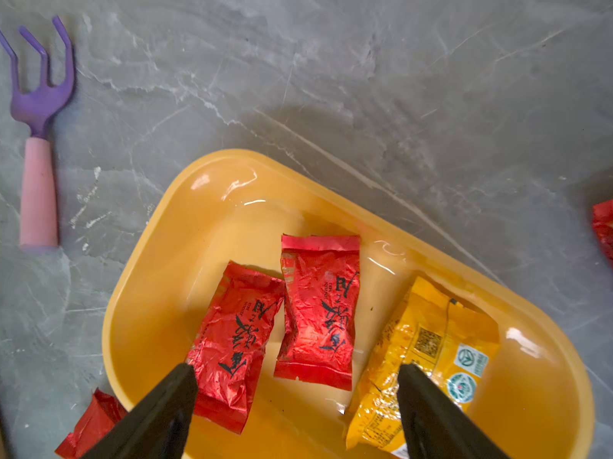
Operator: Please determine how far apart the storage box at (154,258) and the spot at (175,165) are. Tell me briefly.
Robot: 0.100 m
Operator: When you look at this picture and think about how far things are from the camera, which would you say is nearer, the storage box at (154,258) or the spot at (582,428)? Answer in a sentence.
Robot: That's the spot at (582,428).
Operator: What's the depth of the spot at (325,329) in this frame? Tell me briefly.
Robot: Estimated at 0.170 m.
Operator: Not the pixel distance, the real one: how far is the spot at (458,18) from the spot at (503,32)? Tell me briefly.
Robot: roughly 0.035 m
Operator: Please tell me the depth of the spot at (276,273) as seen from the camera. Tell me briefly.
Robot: Somewhere near 0.208 m.
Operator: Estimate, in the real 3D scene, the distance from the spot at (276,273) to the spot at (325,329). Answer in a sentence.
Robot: My estimate is 0.060 m.
